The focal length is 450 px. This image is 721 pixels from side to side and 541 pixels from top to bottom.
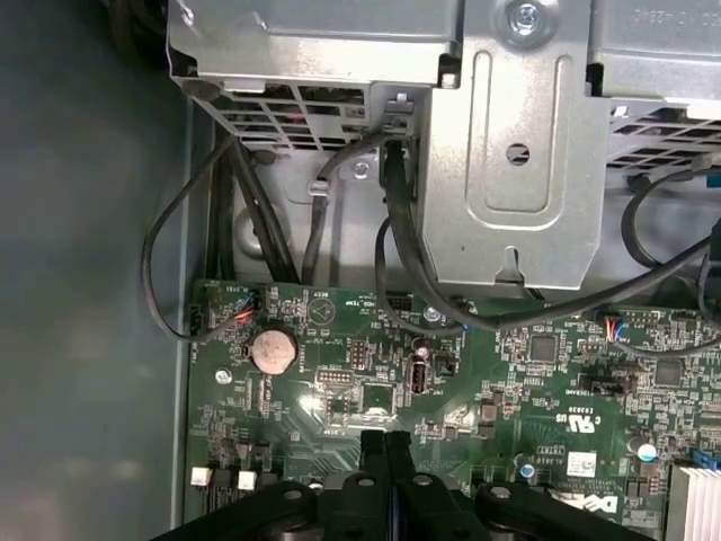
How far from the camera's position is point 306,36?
12.1 cm

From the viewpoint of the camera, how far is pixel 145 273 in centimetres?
16.3

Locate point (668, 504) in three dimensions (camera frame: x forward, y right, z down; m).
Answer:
(0.205, 0.144, 0.106)

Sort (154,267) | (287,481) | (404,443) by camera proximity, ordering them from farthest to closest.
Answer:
(154,267) > (404,443) > (287,481)

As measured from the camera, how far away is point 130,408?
161mm

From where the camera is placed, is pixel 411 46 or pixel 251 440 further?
pixel 251 440

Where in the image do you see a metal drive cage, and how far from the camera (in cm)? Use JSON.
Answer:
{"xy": [507, 136], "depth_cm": 12.0}

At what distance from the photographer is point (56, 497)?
0.121 m

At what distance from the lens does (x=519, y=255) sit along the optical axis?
0.397 ft

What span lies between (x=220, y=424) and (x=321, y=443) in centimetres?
4.8

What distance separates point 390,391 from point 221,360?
0.261 ft

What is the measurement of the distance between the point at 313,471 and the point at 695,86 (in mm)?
203

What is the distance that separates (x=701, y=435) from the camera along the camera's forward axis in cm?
20.4

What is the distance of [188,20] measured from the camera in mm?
121

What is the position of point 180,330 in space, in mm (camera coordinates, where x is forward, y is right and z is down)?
(199, -79, 25)

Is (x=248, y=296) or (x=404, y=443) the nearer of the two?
(x=404, y=443)

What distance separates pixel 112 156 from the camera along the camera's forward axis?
139 millimetres

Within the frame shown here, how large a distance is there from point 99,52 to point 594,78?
0.463 ft
